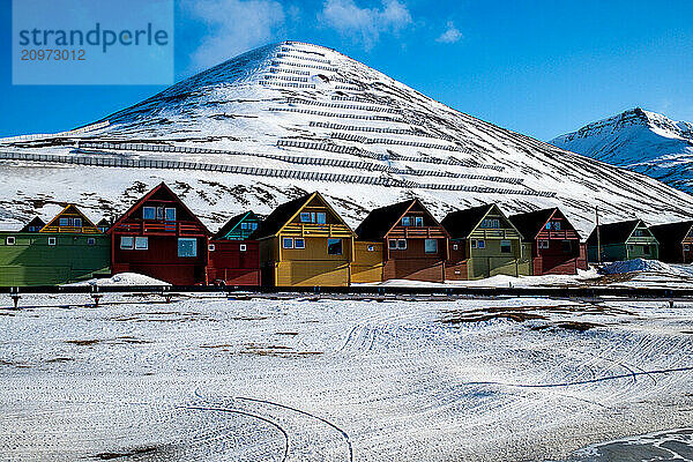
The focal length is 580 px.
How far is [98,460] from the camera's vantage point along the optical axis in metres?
8.27

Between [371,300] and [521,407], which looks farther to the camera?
[371,300]

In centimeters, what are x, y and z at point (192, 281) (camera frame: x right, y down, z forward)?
(-1253, 408, 4722)

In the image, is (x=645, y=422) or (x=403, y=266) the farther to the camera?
(x=403, y=266)

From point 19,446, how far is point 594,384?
11389 millimetres

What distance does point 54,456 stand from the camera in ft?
27.4

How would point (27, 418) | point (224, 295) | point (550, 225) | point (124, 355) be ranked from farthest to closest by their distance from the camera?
point (550, 225) > point (224, 295) > point (124, 355) > point (27, 418)

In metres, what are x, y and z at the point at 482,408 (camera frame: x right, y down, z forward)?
(2.57, 3.35, 10.98)

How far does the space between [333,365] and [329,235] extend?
1376 inches

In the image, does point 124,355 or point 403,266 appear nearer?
point 124,355

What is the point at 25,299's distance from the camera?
101 ft

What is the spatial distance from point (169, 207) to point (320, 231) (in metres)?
12.6

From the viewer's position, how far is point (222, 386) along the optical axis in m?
12.8

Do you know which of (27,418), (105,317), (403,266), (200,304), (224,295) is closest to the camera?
(27,418)

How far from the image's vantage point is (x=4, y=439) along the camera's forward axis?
29.4 feet

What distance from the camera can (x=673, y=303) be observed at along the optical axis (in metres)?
29.7

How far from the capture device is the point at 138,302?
3006 centimetres

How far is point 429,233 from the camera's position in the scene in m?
54.1

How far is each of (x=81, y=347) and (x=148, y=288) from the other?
63.9 ft

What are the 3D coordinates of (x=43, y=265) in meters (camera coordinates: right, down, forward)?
(-22.91, 2.57, 43.91)

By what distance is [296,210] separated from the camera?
4888cm

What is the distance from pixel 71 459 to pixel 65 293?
29.4 meters

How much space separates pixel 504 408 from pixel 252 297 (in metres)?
23.2
